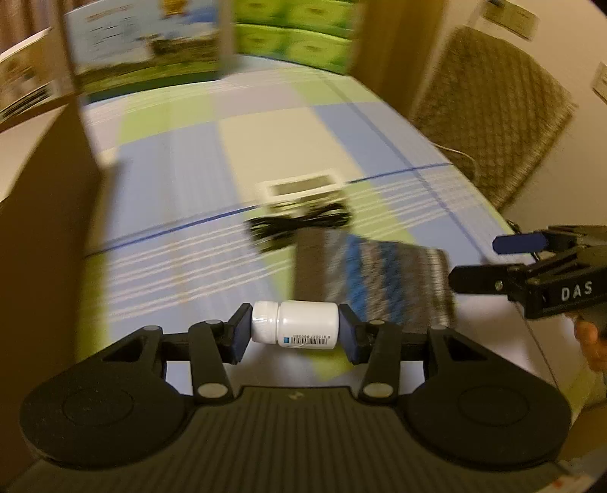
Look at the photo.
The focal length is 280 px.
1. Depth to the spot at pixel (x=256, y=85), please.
43.6cm.
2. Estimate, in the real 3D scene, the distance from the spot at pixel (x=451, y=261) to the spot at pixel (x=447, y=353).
22.0cm.
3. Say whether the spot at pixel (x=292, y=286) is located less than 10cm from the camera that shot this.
No.
